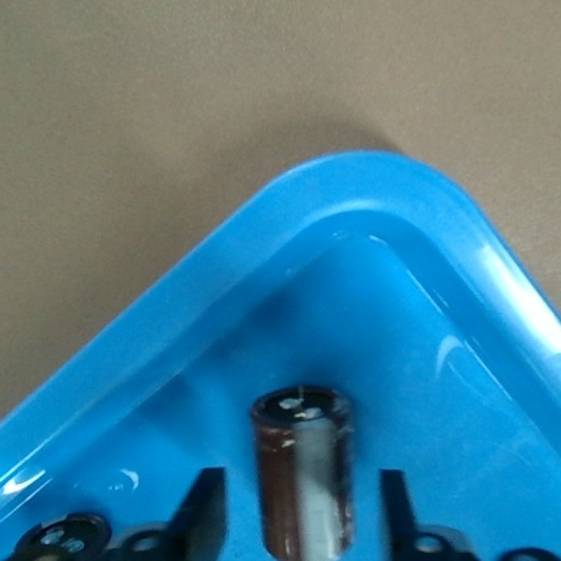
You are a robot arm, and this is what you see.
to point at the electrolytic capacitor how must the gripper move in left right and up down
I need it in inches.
0.0 in right; 0.6 in up.
